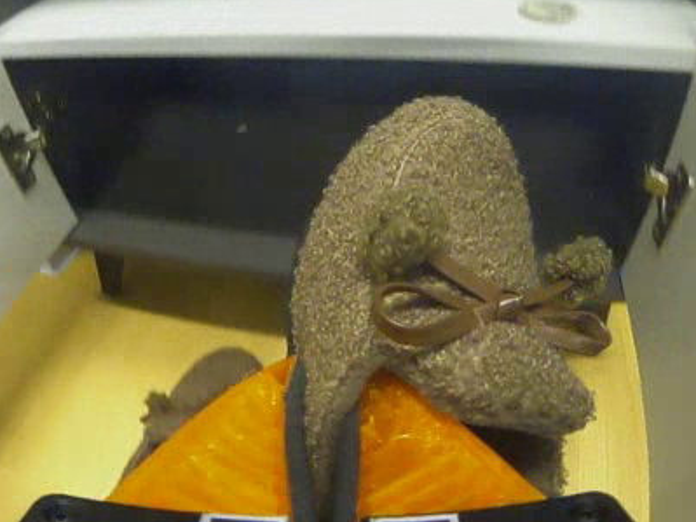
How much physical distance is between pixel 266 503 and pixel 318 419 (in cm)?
3.2

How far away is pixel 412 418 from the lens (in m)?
0.122

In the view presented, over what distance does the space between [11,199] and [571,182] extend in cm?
44.3

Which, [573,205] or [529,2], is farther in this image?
[573,205]

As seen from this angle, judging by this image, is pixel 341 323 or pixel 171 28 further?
pixel 171 28

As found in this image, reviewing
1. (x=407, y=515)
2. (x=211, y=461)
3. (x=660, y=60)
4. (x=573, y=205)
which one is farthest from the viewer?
(x=573, y=205)

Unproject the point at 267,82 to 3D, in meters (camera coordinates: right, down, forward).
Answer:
(-0.082, -0.203, 0.531)

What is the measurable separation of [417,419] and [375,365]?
0.058 feet

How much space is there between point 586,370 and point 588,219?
15.6 centimetres

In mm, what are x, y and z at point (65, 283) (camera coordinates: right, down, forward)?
(-301, 42, 550)

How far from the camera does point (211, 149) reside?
501 mm

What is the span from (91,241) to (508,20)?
37.4cm

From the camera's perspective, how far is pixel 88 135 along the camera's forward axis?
17.54 inches

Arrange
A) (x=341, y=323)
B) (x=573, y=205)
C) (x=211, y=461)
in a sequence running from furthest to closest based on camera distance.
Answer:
(x=573, y=205), (x=341, y=323), (x=211, y=461)

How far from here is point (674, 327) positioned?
28.6 cm

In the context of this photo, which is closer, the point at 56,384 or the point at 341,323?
the point at 341,323

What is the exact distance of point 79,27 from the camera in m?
0.310

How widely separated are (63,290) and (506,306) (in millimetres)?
532

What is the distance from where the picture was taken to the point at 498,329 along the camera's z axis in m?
0.132

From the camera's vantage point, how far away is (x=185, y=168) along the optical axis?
483mm

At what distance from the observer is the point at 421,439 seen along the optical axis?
11.4 centimetres

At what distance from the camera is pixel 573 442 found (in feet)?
1.336

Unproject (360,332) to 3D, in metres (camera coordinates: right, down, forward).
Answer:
(0.003, 0.019, 0.131)
